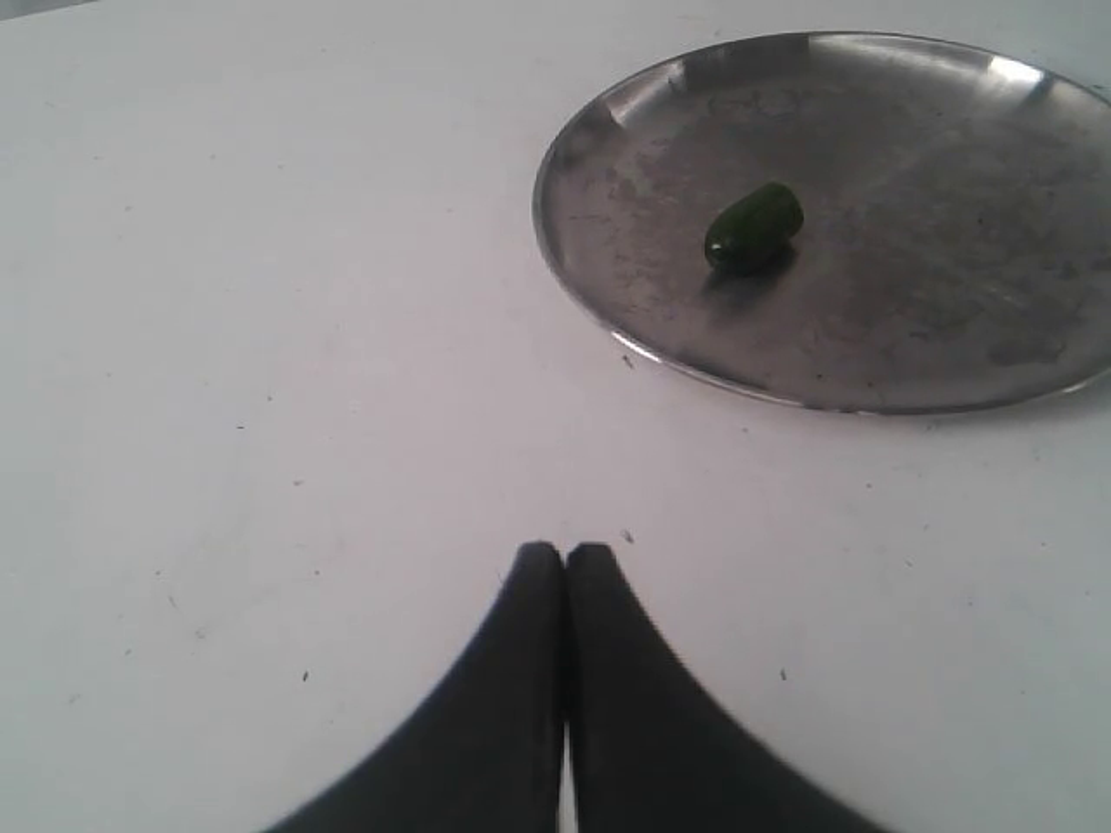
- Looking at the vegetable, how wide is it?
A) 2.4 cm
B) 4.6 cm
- A)
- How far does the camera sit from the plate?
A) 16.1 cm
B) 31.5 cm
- B)
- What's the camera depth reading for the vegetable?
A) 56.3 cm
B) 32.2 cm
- B)
